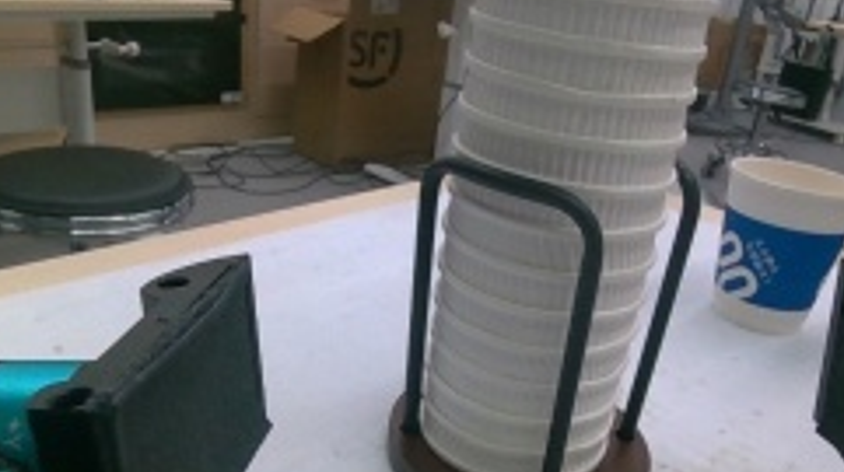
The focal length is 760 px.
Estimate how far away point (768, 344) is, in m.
0.448
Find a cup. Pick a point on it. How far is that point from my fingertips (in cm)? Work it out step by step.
Where the fingertips would meet: at (537, 343), depth ~ 11.4 cm
Cup: at (796, 201), depth ~ 42.0 cm
Forward = object depth - fingertip depth = 42.0 - 11.4 = 30.6 cm
Right of the fingertips ~ 17.0 cm
Down from the fingertips ~ -5.8 cm
Total distance = sqrt(forward**2 + right**2 + down**2) = sqrt(30.6**2 + 17.0**2 + (-5.8)**2) = 35.5 cm
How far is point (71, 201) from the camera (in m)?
1.067
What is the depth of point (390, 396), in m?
0.346
